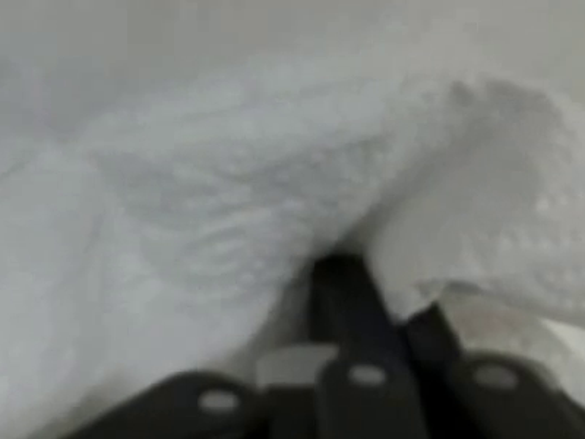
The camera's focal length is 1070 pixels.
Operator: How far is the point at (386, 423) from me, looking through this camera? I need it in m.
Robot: 0.118 m
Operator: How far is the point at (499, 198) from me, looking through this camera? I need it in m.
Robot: 0.159 m
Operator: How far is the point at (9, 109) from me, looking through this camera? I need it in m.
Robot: 0.123 m
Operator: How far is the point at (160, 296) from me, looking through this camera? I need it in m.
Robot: 0.152 m
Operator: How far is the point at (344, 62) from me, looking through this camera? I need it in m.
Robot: 0.148 m
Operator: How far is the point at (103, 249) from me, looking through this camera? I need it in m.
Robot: 0.144 m
